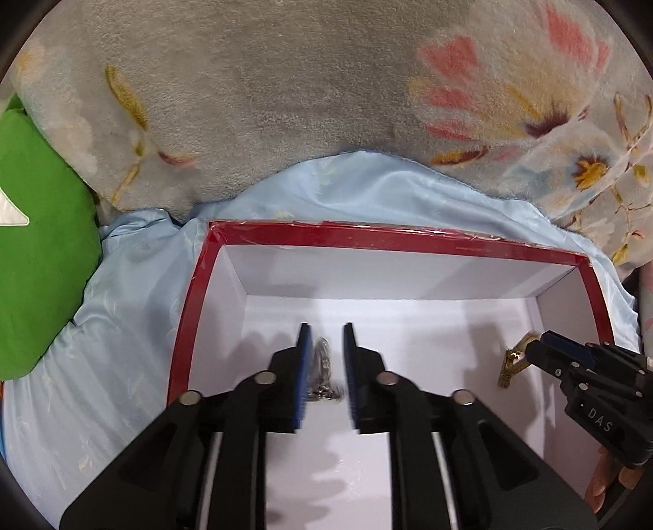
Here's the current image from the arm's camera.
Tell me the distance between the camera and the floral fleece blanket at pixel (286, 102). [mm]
154 mm.
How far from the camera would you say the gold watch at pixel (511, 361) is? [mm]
170 mm.
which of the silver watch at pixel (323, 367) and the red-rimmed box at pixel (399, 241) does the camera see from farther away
The silver watch.
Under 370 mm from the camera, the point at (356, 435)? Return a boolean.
True
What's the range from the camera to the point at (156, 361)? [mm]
156 mm.
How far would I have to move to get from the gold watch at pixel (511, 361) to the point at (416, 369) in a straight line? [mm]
97 mm.
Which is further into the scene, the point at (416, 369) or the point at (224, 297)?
The point at (416, 369).
